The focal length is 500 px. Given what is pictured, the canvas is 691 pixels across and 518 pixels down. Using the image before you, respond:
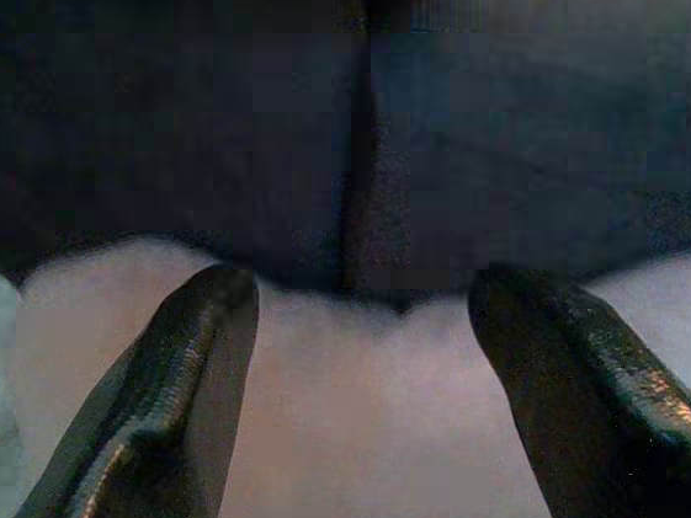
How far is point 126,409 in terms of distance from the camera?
0.060 metres

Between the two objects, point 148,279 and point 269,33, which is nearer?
point 269,33

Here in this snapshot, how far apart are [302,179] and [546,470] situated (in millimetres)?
179

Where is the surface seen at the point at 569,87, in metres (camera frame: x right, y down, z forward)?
(0.091, -0.069, 0.202)

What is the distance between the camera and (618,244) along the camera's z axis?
0.839ft

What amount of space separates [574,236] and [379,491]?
15.5cm

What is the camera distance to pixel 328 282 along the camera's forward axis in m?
0.297

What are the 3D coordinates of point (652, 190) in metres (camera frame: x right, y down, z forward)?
(0.143, -0.032, 0.234)

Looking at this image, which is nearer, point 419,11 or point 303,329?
point 419,11

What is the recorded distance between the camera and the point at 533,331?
8.1 centimetres

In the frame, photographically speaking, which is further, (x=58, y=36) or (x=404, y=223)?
(x=404, y=223)

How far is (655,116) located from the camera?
8.32 inches

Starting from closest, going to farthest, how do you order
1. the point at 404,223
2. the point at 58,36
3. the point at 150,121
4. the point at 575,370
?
the point at 575,370 → the point at 58,36 → the point at 150,121 → the point at 404,223

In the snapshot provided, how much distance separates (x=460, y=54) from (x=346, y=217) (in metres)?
0.097

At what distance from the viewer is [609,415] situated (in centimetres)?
6.3

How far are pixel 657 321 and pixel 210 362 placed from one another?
0.818 feet

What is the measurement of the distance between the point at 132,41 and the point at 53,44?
0.029 metres

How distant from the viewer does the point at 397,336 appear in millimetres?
249

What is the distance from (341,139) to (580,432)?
0.172m

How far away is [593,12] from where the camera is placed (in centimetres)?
19.7

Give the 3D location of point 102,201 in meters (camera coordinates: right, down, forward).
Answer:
(-0.119, -0.028, 0.241)

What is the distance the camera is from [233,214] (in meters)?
0.252

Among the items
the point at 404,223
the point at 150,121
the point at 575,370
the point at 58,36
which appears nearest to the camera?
the point at 575,370
